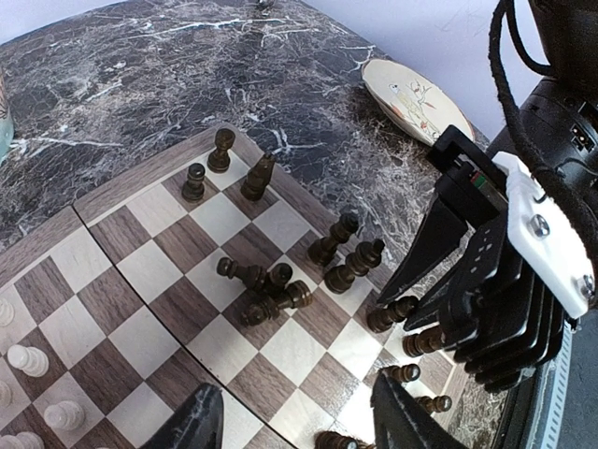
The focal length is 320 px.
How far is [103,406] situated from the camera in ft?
0.411

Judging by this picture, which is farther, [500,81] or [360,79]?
[360,79]

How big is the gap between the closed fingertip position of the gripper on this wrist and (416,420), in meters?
0.040

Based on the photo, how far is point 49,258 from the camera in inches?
5.94

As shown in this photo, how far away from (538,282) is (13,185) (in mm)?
309

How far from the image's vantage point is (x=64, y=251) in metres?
0.156

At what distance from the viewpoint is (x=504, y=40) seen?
444 mm

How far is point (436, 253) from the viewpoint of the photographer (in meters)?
0.144

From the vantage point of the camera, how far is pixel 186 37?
0.349 metres

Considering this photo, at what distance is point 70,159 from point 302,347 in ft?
0.739

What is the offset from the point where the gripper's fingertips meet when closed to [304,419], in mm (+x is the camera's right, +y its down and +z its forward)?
(5, 54, 65)

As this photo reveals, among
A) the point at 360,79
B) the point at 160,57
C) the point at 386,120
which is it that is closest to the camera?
the point at 160,57

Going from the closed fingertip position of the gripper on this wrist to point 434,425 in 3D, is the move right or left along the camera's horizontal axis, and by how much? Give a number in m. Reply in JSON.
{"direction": "right", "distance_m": 0.032}

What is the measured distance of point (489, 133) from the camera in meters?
0.573

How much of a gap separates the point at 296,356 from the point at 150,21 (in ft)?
1.448

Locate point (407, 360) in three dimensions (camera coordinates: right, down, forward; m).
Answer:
(0.081, 0.093, 0.199)

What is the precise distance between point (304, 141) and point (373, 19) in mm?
460

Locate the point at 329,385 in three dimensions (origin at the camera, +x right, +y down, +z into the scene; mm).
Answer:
(23, 94, 173)

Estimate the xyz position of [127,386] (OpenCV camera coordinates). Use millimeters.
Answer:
(-84, 82, 136)

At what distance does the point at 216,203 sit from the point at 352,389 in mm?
149

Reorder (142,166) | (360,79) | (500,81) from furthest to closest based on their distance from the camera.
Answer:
(360,79) > (142,166) > (500,81)

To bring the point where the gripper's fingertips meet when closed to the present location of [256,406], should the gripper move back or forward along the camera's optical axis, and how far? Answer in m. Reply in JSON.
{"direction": "forward", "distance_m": 0.061}

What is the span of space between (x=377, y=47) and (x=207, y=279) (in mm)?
627

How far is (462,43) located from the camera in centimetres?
49.6

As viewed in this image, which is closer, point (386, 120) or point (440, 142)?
point (440, 142)

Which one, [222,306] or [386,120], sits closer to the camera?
[222,306]

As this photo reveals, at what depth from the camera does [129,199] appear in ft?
0.620
